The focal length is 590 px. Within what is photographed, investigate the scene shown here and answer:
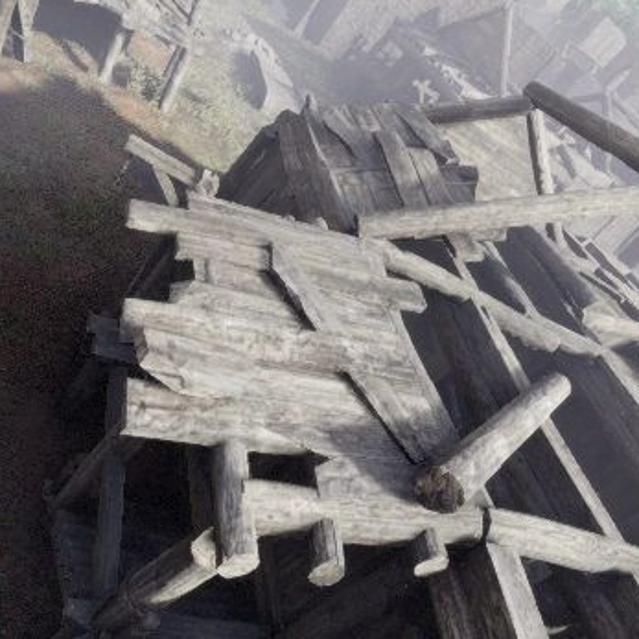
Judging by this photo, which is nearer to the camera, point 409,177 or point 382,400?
point 382,400

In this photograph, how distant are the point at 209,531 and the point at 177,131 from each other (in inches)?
717

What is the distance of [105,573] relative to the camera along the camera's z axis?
618cm

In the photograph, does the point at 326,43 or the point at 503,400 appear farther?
the point at 326,43

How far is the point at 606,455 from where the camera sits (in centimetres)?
1440

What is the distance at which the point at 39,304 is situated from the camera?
38.1 ft

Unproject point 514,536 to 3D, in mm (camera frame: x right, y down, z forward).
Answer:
(1829, 2097, 5826)

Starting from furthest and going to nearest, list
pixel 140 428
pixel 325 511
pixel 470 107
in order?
pixel 470 107, pixel 325 511, pixel 140 428

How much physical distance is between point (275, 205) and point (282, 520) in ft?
25.5

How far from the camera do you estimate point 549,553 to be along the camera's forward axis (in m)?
6.14

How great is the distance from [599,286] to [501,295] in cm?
439

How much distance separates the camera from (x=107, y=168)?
1618cm

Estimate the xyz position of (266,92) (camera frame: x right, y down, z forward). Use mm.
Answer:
(-2577, -10149, 26977)

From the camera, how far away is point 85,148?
16118 millimetres

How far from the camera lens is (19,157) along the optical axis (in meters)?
14.2

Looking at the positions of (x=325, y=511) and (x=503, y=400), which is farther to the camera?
(x=503, y=400)

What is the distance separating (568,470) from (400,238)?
162 inches

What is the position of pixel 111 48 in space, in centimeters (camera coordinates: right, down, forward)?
(-705, -903, 1946)

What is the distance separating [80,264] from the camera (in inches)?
523

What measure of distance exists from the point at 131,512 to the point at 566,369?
9.12 metres

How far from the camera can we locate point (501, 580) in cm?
525

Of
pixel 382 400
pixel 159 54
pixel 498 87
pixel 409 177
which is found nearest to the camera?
pixel 382 400

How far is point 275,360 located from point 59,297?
8.12 meters
